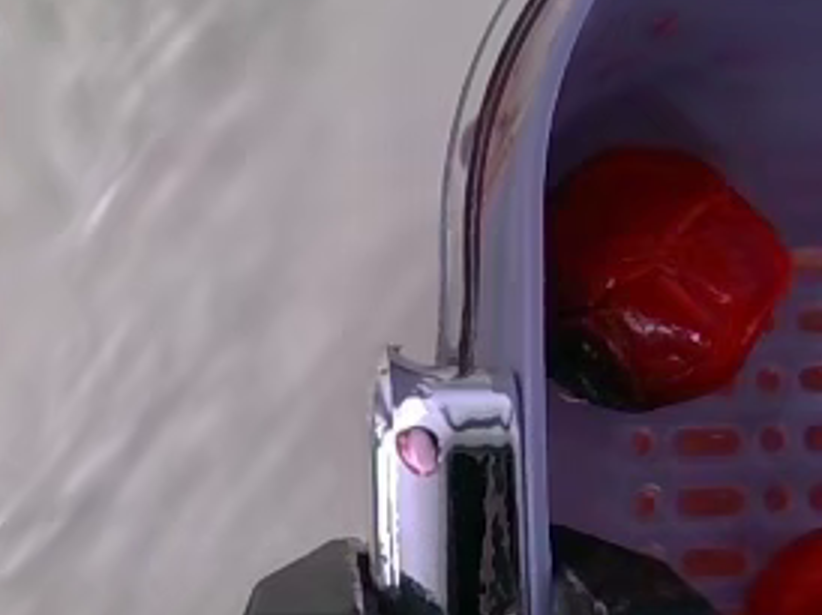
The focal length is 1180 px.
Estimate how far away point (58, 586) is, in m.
0.174
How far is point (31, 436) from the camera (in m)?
0.175
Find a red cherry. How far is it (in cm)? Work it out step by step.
Pixel: (664, 265)
Edges: (669, 151), (669, 403)
Apparent size = 403 - 151 = 252 px
Real size ≈ 2.9 cm
Depth = focal length × real size / apparent size = 1180 × 2.9 / 252 = 13.6 cm
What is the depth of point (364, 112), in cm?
17.6
